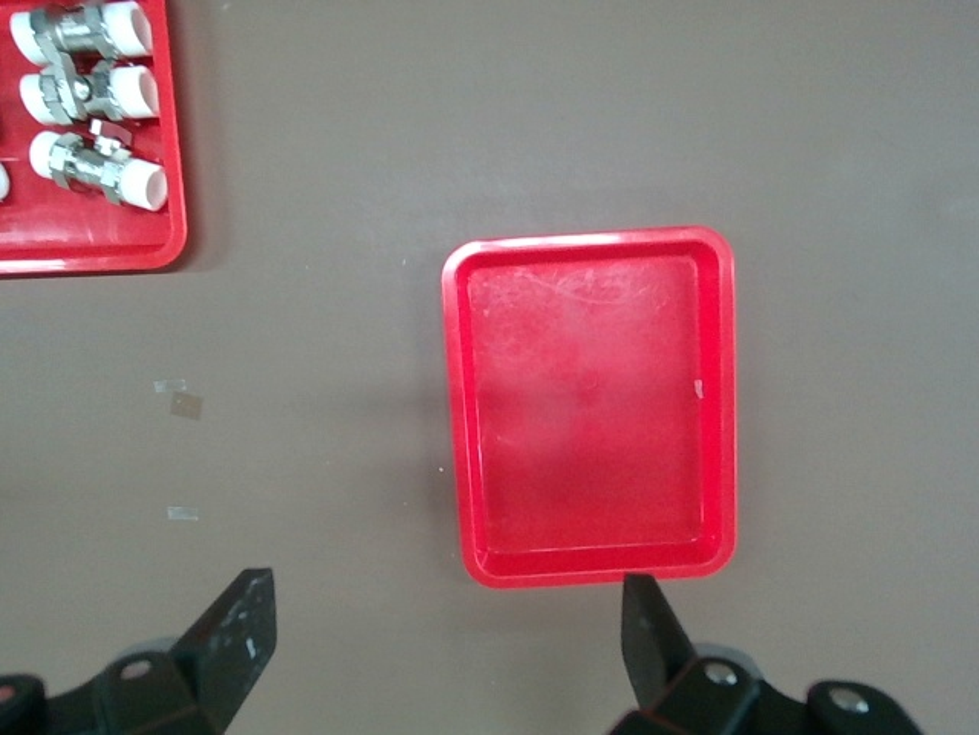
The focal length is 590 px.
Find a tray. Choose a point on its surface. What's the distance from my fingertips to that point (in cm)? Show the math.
Where the fingertips would meet: at (454, 585), depth ≈ 16.4 cm
Tray: at (589, 415), depth ≈ 57.8 cm
Ahead = object depth - fingertip depth = 57.8 - 16.4 = 41.4 cm
Right of the fingertips ≈ 10.5 cm
Down from the fingertips ≈ -1.5 cm
Distance = sqrt(ahead^2 + right^2 + down^2) = sqrt(41.4^2 + 10.5^2 + (-1.5)^2) = 42.7 cm
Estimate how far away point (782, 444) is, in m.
0.581
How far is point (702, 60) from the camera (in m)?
0.534
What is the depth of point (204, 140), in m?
0.548
